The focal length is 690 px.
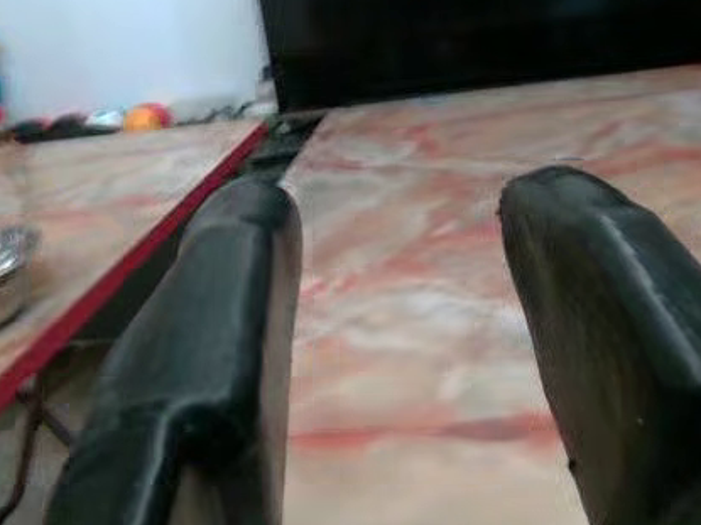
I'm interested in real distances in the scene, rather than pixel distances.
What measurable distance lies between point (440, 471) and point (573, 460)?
0.650ft

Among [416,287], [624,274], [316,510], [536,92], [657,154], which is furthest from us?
[536,92]

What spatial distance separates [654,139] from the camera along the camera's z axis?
650mm

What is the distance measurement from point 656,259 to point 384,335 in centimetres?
30.9

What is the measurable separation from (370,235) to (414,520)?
28.6cm

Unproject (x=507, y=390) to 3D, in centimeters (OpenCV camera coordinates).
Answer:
(7.3, 5.9, 31.5)

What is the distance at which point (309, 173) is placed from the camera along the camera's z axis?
70.3cm

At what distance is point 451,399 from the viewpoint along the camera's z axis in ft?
1.039

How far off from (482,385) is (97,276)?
1.178ft

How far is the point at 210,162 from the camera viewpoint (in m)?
0.903

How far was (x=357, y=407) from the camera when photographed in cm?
32.1

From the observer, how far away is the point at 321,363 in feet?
1.169

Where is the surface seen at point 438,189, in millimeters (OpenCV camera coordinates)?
(77, -64, 595)

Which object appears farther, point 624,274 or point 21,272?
point 21,272

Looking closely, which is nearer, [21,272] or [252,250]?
[252,250]

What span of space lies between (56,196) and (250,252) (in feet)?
2.724

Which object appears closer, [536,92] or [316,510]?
[316,510]

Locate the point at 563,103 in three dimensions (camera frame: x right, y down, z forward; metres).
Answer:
(0.266, -0.198, 0.837)

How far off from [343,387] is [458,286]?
115mm

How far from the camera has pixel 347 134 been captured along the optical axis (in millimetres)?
836

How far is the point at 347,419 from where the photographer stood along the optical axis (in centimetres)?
31.2

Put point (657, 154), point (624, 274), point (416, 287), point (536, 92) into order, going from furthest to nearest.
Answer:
1. point (536, 92)
2. point (657, 154)
3. point (416, 287)
4. point (624, 274)

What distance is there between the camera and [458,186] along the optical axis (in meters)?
0.598
